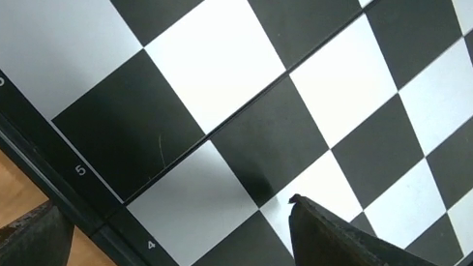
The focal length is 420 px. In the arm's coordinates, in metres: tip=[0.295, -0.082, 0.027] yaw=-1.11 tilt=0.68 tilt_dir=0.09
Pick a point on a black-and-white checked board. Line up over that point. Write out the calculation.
Black-and-white checked board: at (254, 59)
Going straight down, the gripper lands at: (170, 188)
Offset right in the image: about 0.032 m
Offset up in the image: about 0.050 m
Image right, in the arm's axes = (cos(yaw), sin(yaw)) = (cos(-1.11), sin(-1.11)) = (0.445, -0.896)
Image up, in the arm's axes = (-sin(yaw), cos(yaw)) = (0.896, 0.445)
Move = offset right * image right + offset up * image up = 0.032 * (0.445, -0.896) + 0.050 * (0.896, 0.445) = (0.059, -0.006) m
New position = tip + move = (0.295, -0.082) + (0.059, -0.006) = (0.354, -0.088) m
Distance to move = sqrt(0.059^2 + (-0.006)^2) = 0.059 m
Lined up to begin with (within 0.02 m)? 0.059 >= 0.02, so no
